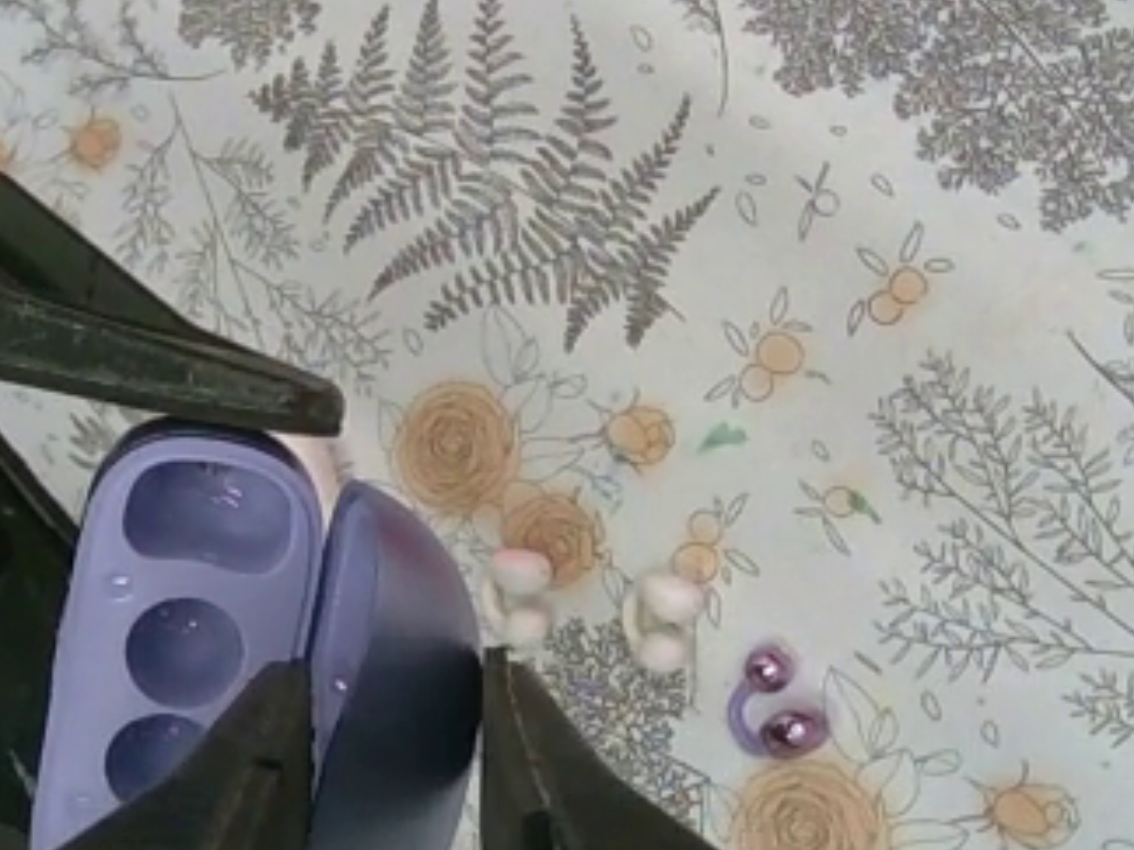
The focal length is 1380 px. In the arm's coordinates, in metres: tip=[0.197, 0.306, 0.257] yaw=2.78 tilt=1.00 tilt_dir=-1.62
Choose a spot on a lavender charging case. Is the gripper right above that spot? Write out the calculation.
Lavender charging case: pixel (211, 575)
Going straight down, the gripper lands at: (409, 687)
Error right in the image ≈ -0.021 m
Error up in the image ≈ 0.012 m
Image right, in the arm's axes = (cos(yaw), sin(yaw)) = (cos(2.78), sin(2.78)) = (-0.935, 0.354)
Image up, in the arm's axes = (-sin(yaw), cos(yaw)) = (-0.354, -0.935)
Move = error right × image right + error up × image up = -0.021 × (-0.935, 0.354) + 0.012 × (-0.354, -0.935) = (0.015, -0.019) m
New position = tip + move = (0.197, 0.306) + (0.015, -0.019) = (0.212, 0.287) m
Length of the move = √(0.015² + (-0.019)²) = 0.024 m
Lined up (within 0.02 m)? 0.024 ≥ 0.02, so no
